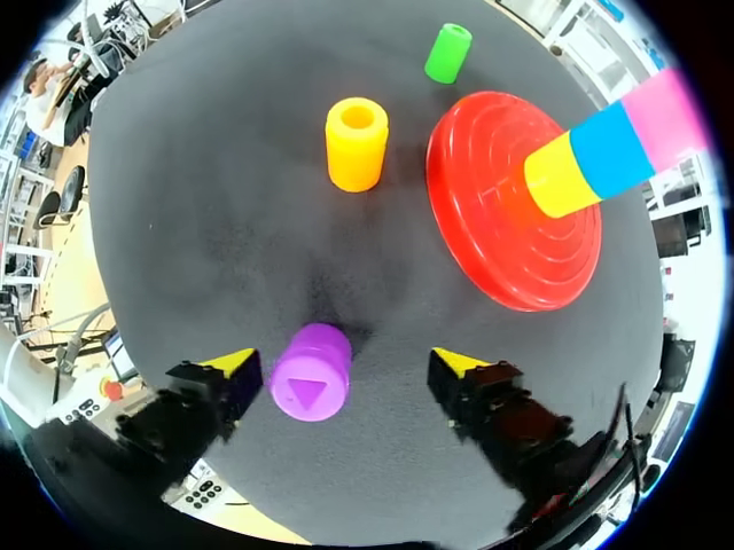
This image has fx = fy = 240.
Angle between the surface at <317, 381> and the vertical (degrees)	86
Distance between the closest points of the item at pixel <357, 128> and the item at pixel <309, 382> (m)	0.074
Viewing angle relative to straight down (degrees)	4
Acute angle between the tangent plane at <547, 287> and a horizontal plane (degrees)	1
